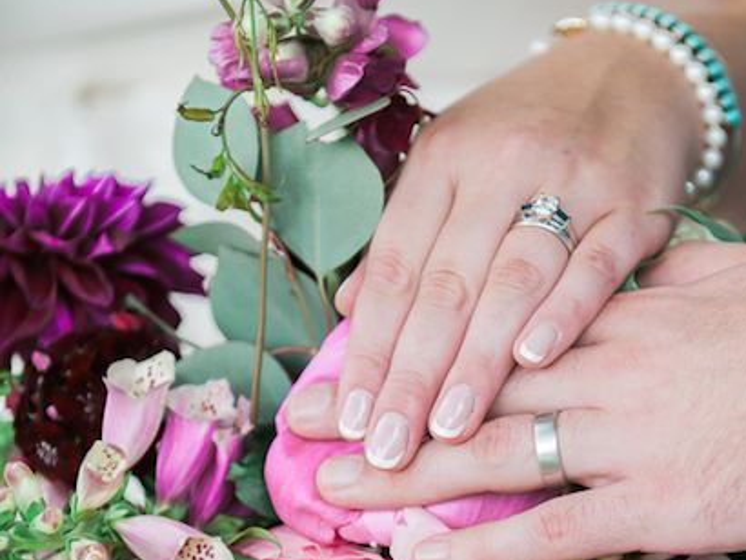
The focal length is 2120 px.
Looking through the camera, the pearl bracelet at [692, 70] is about 25.1 inches away.
